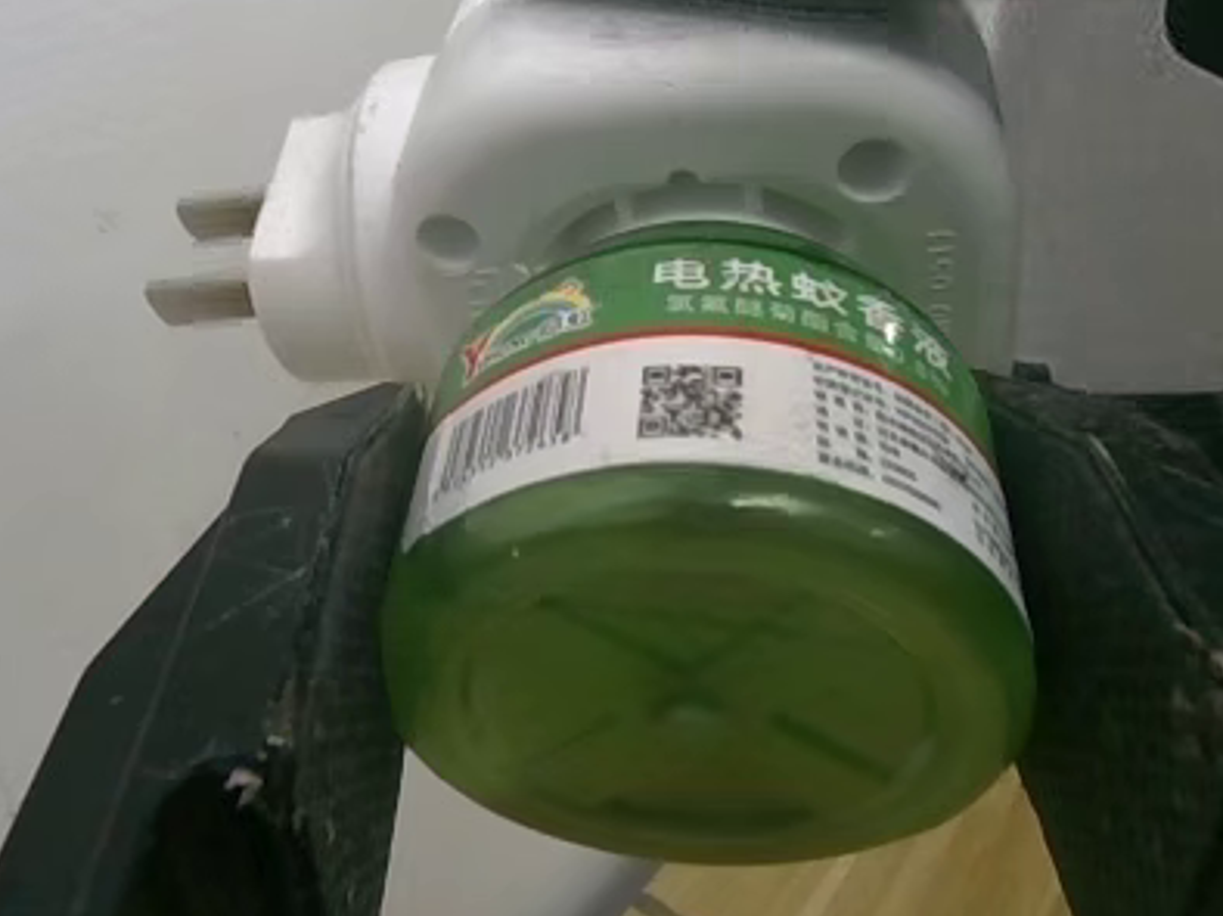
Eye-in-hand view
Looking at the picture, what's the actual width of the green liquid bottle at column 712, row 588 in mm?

37 mm

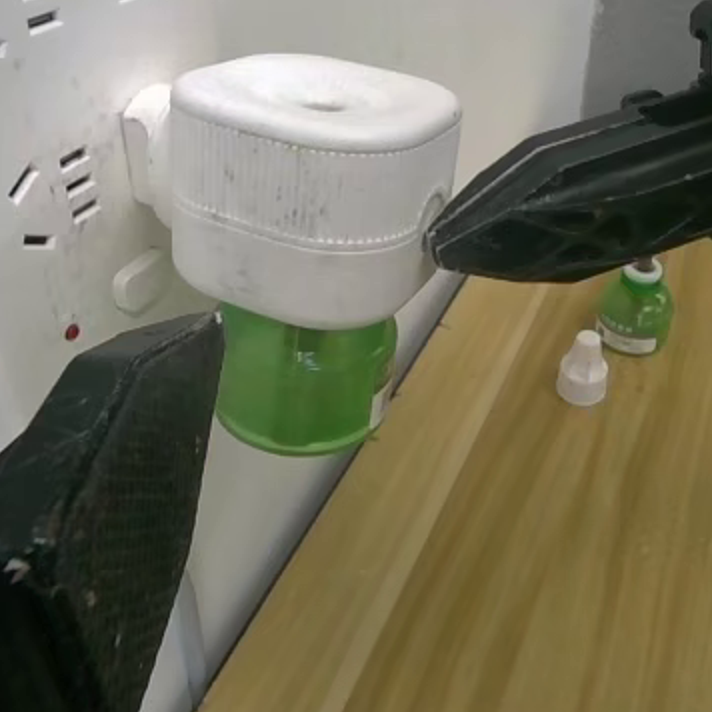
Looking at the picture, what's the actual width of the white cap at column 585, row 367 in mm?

28 mm

